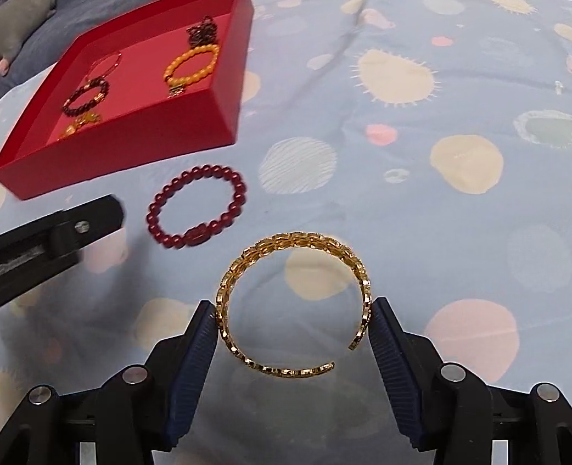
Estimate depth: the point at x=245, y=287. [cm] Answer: approximately 17.0 centimetres
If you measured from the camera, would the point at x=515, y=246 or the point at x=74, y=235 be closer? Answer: the point at x=74, y=235
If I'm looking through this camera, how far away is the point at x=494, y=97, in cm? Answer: approximately 19.8 centimetres
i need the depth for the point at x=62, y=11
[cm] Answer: approximately 85.3 centimetres
